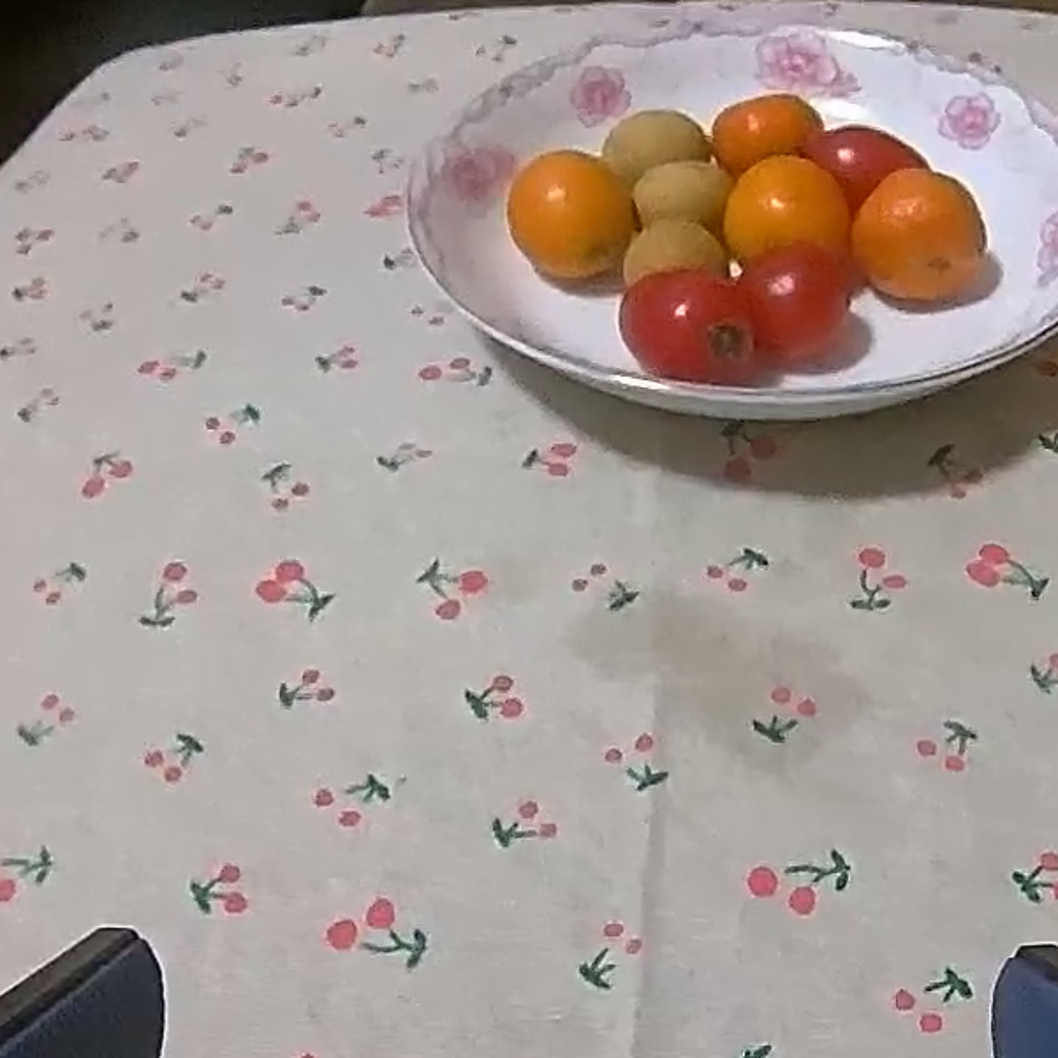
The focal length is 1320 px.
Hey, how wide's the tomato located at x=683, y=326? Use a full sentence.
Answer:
The estimated width of the tomato located at x=683, y=326 is 1.2 in.
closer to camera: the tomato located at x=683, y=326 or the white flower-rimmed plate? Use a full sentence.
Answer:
Between the white flower-rimmed plate and the tomato located at x=683, y=326, the nearer to the camera turns out to be the tomato.
